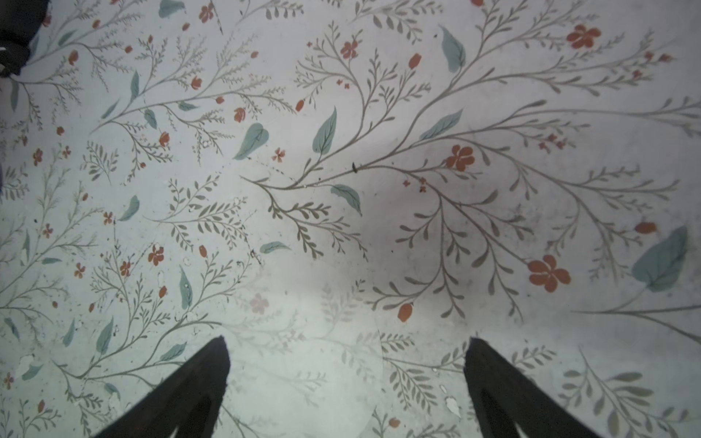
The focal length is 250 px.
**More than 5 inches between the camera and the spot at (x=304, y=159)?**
Yep.

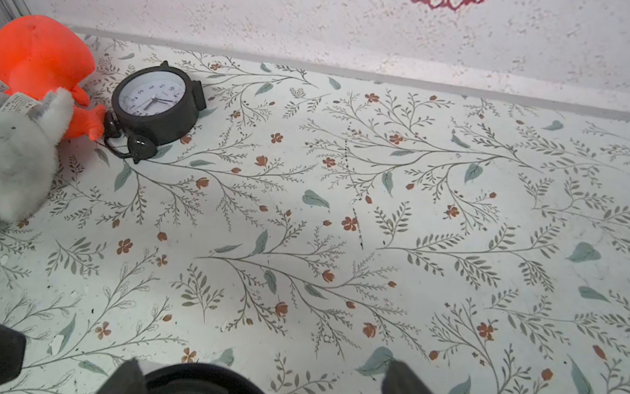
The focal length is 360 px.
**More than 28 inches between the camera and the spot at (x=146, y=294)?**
Nope.

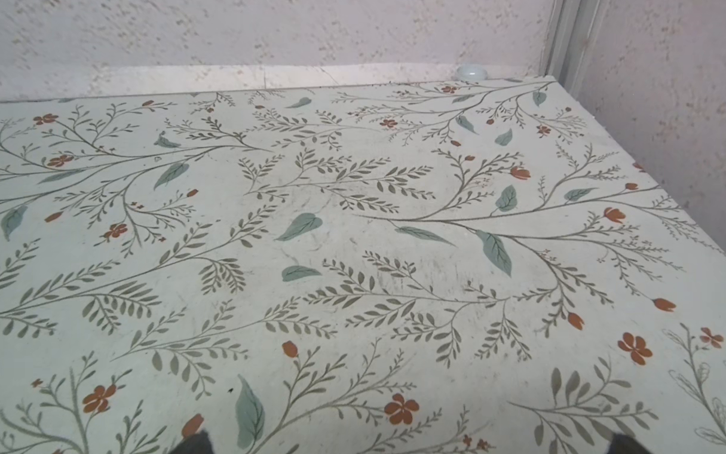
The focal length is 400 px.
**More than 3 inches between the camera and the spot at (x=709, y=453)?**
Yep.

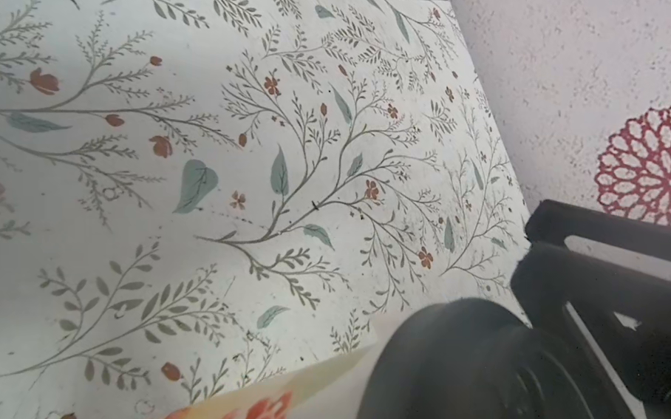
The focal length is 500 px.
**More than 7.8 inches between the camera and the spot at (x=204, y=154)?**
Yep.

